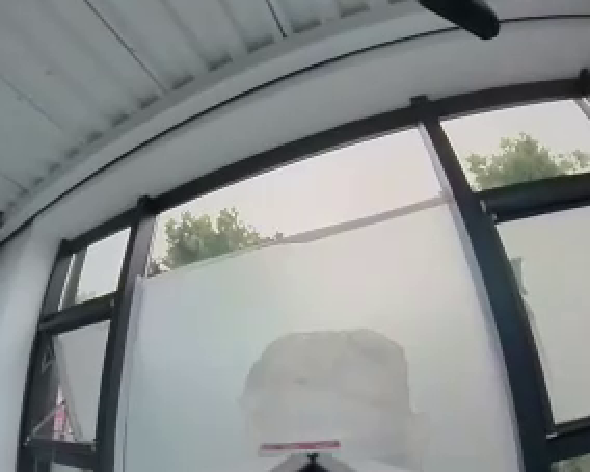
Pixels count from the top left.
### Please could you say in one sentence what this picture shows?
The picture shows an upward, wide-angle view of large dark-framed windows with partly frosted-looking glass, with treetops and a pale sky outside.

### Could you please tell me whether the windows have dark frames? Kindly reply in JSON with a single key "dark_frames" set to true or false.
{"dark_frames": true}

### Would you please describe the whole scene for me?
The camera looks up at a row of dark-framed windows beneath a pale, ridged ceiling. Much of the glass has a whitish, frosted look, with green treetops and a bright sky showing through the clearer upper parts. A faint greyish shape is visible on the large middle pane, and a small red and white strip sits near the bottom of the view.

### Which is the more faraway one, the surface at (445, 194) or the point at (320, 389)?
The surface at (445, 194) is more distant.

